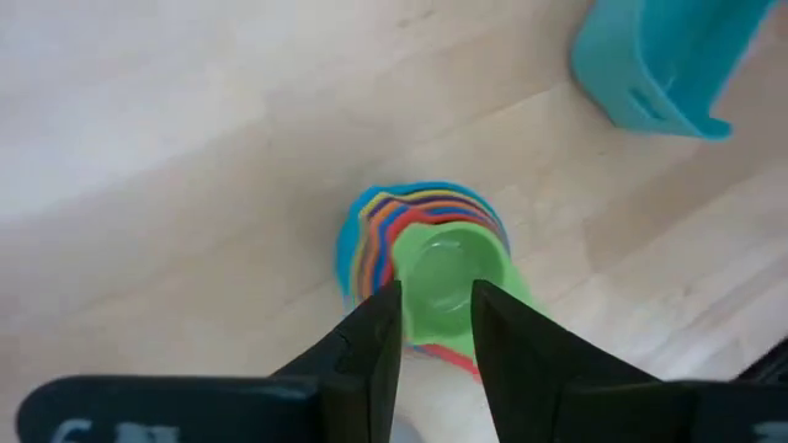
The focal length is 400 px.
Input: Is it an upward or downward move in the gripper's image to point at the light blue cup near (658, 51)? Tell me briefly.
Output: Direction: up.
Input: Please tell me the depth of the light blue cup near (658, 51) as seen from the camera. A rough figure will do. Answer in a sentence.
Output: The depth is 289 mm.
Input: distance left right from fingers to the light blue cup near (658, 51)? A rough figure will do. Answer in a sentence.
Output: It's 180 mm right.
